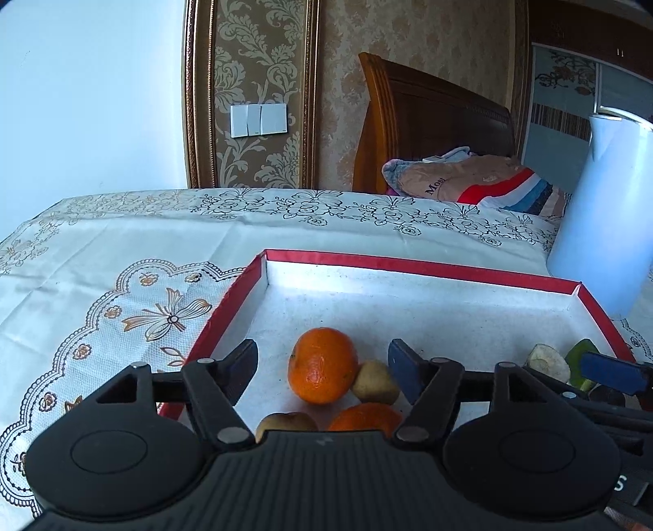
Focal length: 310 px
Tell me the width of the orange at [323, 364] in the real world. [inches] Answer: Roughly 1.4 inches
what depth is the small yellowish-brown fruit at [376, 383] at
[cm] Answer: Roughly 15.6 centimeters
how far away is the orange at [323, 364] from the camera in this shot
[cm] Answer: Roughly 15.1 centimeters
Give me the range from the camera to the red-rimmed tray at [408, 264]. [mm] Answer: Roughly 249 millimeters
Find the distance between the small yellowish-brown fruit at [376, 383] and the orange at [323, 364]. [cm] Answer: Roughly 3.2 centimeters
